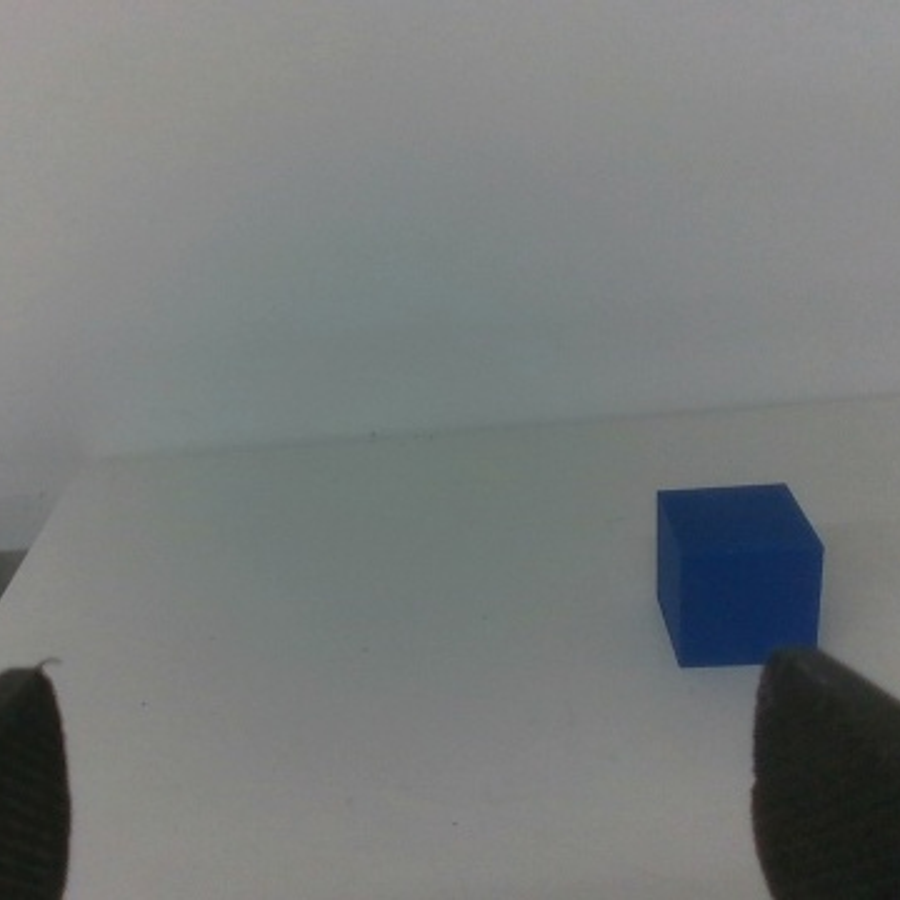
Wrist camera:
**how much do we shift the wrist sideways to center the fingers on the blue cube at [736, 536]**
126mm to the right.

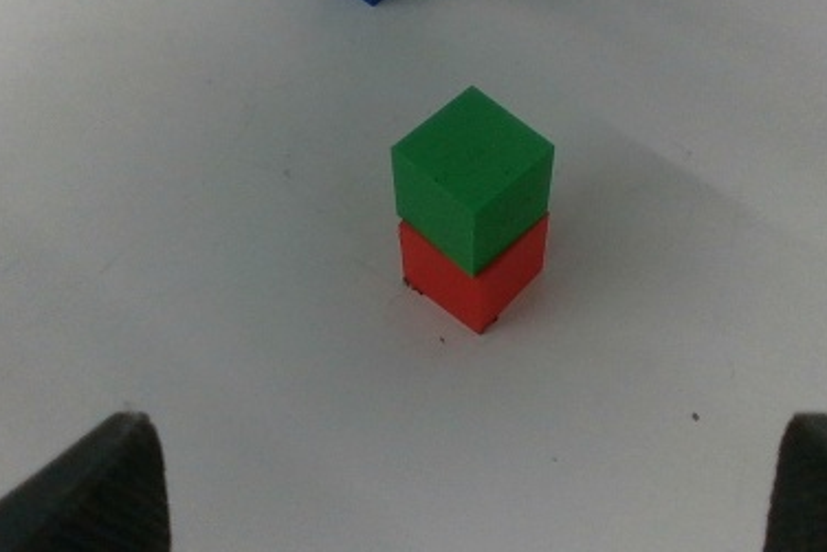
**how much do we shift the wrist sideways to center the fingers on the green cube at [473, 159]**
16mm to the right.

